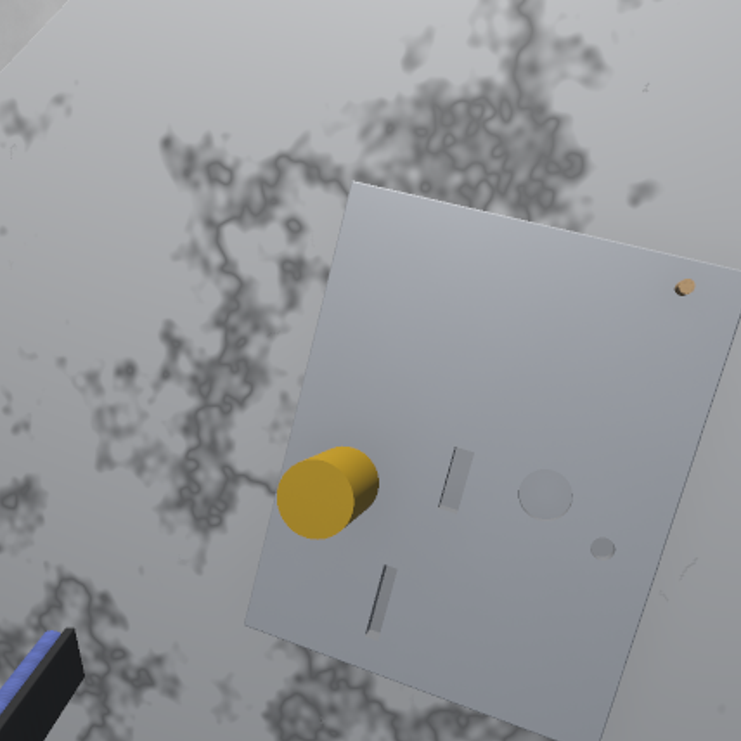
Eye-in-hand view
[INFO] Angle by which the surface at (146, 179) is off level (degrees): 0°
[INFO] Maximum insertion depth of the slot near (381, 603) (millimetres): 7 millimetres
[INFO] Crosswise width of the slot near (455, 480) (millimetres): 7 millimetres
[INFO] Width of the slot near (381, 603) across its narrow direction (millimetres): 5 millimetres
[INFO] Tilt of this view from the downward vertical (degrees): 15°
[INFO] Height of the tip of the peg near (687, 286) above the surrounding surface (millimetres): 8 millimetres
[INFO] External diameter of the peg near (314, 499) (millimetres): 24 millimetres
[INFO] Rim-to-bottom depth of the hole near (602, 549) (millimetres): 5 millimetres
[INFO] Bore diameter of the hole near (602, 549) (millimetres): 7 millimetres
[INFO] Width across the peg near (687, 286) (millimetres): 4 millimetres
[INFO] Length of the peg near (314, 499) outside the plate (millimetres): 30 millimetres
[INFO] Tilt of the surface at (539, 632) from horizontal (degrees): 0°
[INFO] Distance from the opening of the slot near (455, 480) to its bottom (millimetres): 5 millimetres
